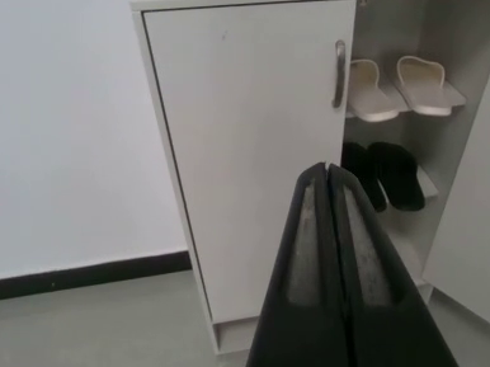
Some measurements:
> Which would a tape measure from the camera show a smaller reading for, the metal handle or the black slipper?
The metal handle.
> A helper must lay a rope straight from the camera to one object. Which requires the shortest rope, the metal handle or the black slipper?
The metal handle.
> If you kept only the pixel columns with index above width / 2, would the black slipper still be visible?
Yes.
